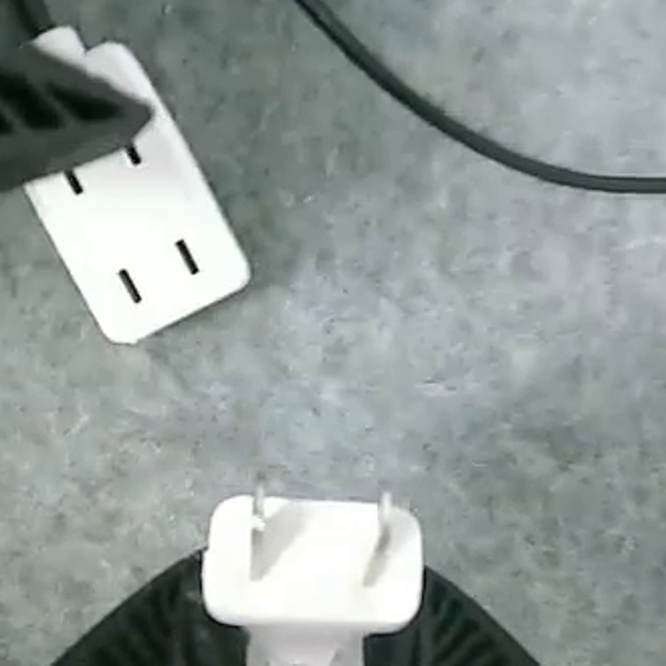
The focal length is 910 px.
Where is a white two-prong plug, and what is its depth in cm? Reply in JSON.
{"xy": [315, 576], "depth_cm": 11.0}
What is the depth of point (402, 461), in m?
0.208
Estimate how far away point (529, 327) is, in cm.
20.2
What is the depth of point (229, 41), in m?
0.180
